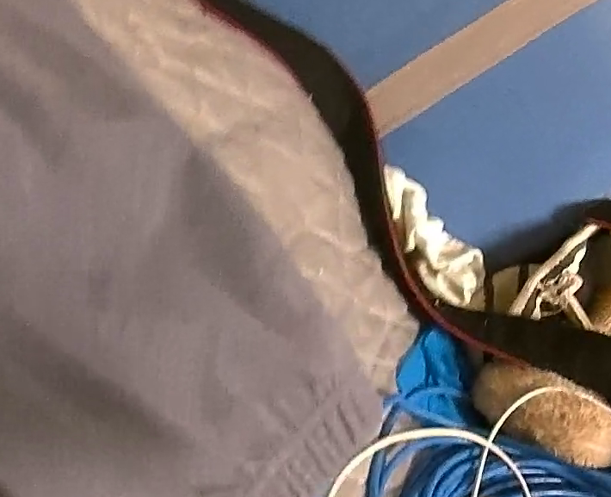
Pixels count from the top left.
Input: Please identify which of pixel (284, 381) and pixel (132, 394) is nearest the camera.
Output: pixel (132, 394)
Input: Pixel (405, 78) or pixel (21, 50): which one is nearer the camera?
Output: pixel (21, 50)
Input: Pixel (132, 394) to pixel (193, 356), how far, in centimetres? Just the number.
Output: 3.3
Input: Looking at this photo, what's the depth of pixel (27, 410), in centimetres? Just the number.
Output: 17.0
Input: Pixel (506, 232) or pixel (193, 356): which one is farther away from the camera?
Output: pixel (506, 232)
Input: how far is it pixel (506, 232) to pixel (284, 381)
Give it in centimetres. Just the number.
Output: 37.6
